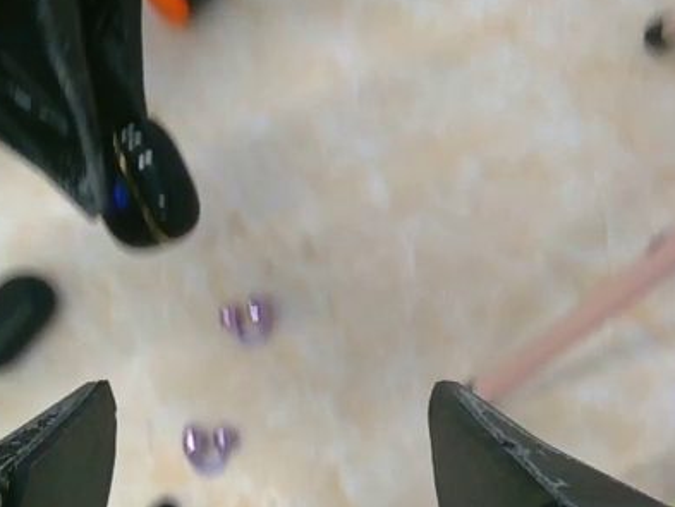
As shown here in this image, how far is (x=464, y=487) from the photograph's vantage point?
0.120m

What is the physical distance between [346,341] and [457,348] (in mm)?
64

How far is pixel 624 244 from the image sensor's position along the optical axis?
0.457m

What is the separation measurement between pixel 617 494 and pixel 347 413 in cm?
32.8

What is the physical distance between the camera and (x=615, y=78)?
0.504 meters

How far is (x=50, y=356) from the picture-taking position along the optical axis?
16.68 inches

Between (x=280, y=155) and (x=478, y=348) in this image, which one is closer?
(x=478, y=348)

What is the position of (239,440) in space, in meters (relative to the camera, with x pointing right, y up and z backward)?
(-0.055, -0.104, -0.407)

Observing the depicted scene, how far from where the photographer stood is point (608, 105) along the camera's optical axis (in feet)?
1.625

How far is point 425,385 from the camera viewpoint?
42.1 cm

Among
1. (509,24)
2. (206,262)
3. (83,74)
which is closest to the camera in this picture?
(83,74)

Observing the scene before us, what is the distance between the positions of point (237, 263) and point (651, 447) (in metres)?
0.256

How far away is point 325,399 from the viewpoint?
417mm

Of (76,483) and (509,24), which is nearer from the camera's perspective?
(76,483)

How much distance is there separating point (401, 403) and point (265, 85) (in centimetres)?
22.8

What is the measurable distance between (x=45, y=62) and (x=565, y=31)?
372 mm

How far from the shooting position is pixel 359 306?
439 millimetres

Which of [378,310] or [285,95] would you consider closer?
[378,310]

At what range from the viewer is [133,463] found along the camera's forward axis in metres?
0.401

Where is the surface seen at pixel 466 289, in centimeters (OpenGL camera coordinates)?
(7.5, -2.2, -44.4)

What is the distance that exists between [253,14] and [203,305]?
21.4 centimetres

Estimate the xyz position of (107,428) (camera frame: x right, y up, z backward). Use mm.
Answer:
(-43, -33, -135)

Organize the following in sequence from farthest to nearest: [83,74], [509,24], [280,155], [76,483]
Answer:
[509,24]
[280,155]
[83,74]
[76,483]
